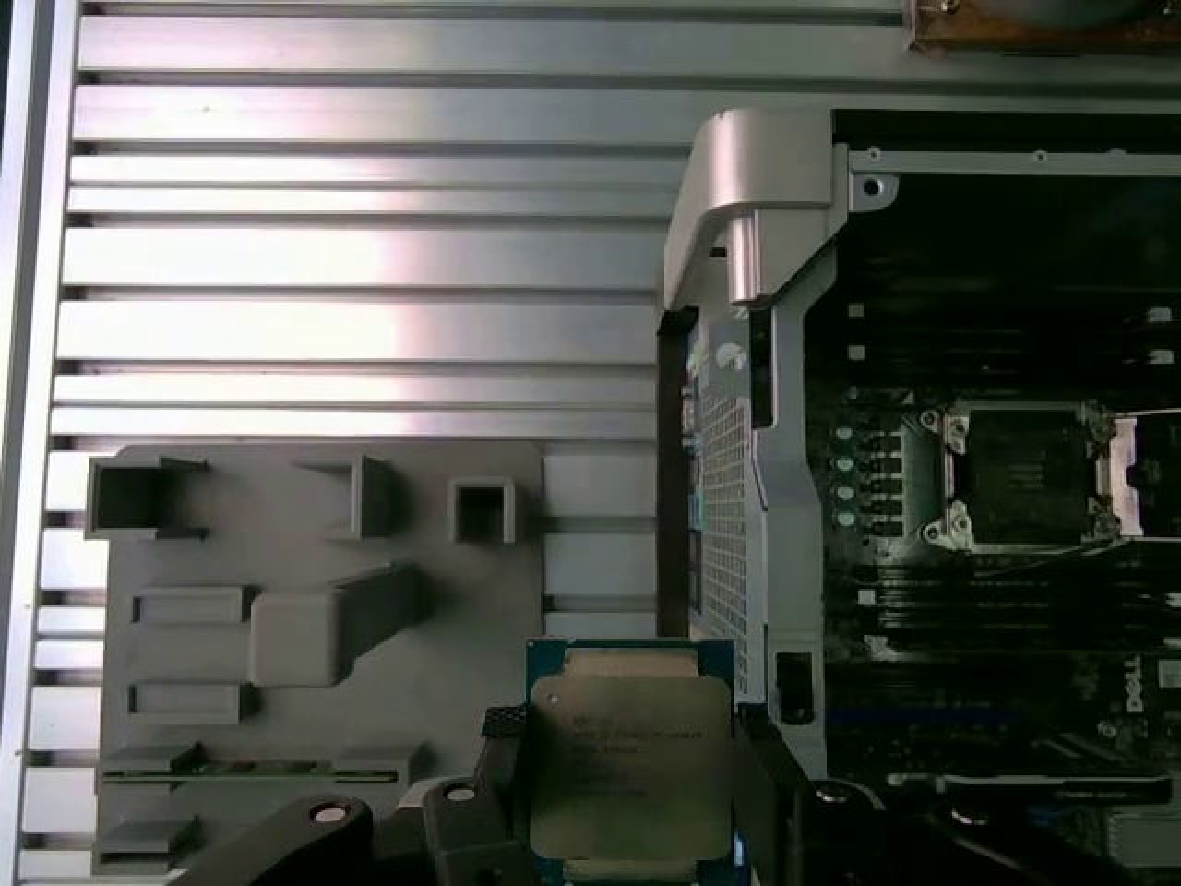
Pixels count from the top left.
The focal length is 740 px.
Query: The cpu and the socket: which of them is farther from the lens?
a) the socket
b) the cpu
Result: a
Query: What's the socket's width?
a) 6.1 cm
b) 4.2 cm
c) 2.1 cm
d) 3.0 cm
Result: a
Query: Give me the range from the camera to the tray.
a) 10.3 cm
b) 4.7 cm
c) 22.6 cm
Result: c
